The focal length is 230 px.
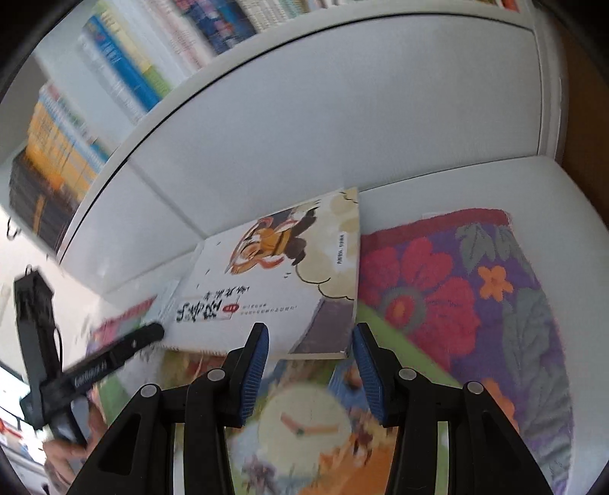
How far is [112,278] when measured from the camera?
1.292ft

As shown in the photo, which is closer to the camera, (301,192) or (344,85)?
(344,85)

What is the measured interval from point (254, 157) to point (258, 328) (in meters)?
0.180

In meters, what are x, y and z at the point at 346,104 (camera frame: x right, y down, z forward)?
(0.035, -0.146, 0.167)

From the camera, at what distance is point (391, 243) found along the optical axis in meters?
0.178

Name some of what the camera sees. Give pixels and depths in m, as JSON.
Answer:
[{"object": "clock", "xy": [305, 430], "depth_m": 0.117}, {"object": "flowered cloth", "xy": [457, 297], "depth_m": 0.127}]

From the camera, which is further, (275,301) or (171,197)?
(171,197)

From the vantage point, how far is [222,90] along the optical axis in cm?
15.2

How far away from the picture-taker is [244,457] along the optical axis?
117 millimetres

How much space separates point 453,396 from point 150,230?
385mm

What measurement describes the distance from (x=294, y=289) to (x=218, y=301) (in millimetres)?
78

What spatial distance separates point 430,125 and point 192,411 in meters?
0.266

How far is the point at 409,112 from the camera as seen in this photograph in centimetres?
16.6

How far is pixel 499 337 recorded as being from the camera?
0.332 feet

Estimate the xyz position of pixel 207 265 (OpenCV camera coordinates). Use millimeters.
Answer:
(-112, -5, 246)

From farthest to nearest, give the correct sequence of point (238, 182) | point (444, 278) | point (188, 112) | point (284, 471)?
point (238, 182) > point (188, 112) > point (444, 278) > point (284, 471)

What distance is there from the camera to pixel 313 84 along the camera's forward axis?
0.502 ft

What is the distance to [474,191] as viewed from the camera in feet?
0.572
